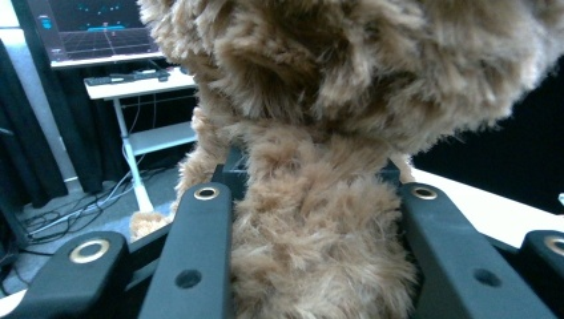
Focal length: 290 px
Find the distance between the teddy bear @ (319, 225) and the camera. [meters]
0.073
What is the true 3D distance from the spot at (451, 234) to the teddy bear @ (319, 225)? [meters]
0.029
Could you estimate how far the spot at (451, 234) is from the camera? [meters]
0.063
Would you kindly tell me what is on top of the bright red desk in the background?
The desk in the background is actually white rather than red, and there is a keyboard on it.
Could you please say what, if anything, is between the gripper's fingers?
A fluffy, light brown stuffed toy is between the gripper's fingers.
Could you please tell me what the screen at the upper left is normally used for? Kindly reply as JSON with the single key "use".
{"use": "displaying images and information from a computer"}
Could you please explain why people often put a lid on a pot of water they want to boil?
A lid keeps heat and steam in, so the water boils sooner.
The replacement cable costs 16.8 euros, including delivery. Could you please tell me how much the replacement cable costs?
16.8 euros
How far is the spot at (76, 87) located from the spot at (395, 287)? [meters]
1.990
